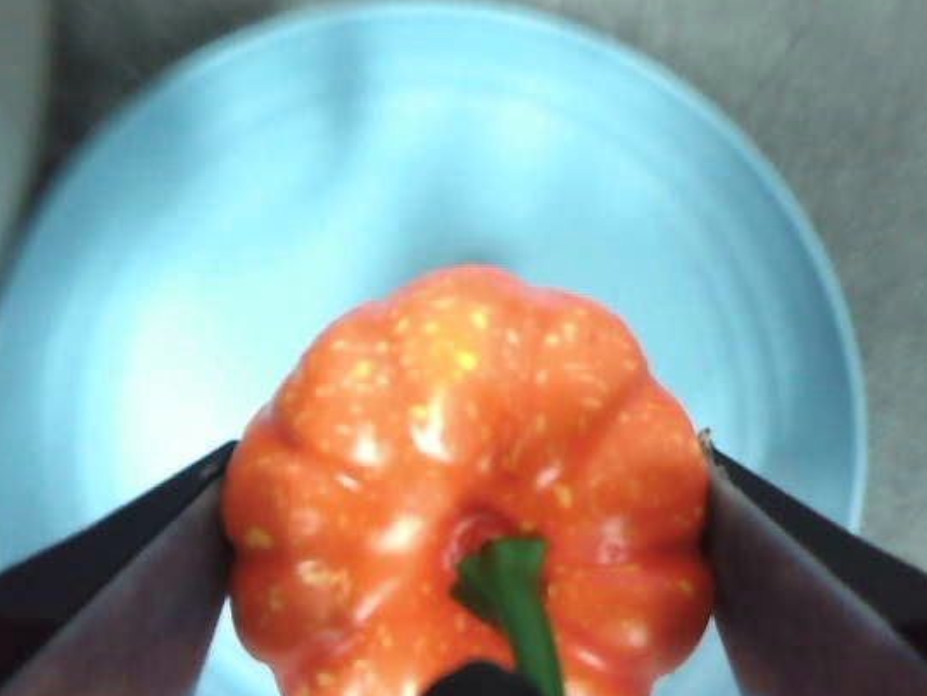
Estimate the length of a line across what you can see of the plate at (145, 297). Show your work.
Actual size ≈ 19.0 cm
Edges: (1, 294), (821, 248)
Size in pixels = √((821 - 1)² + (294 - 248)²) = 821 px
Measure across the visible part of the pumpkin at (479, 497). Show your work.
Actual size ≈ 6.8 cm
Edges: (223, 497), (705, 497)
Size in pixels = 705 - 223 = 482 px
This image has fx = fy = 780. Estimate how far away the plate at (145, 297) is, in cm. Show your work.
Depth = focal length × actual size / size in pixels = 780 × 19.0 / 821 = 18.1 cm
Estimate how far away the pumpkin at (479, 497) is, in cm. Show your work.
Depth = focal length × actual size / size in pixels = 780 × 6.8 / 482 = 11.0 cm
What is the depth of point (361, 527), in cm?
10.1
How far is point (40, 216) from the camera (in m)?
0.176
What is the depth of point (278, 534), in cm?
10.2
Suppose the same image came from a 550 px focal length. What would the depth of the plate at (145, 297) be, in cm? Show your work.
Depth = focal length × actual size / size in pixels = 550 × 19.0 / 821 = 12.7 cm
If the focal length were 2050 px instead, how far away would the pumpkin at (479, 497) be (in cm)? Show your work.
Depth = focal length × actual size / size in pixels = 2050 × 6.8 / 482 = 28.9 cm
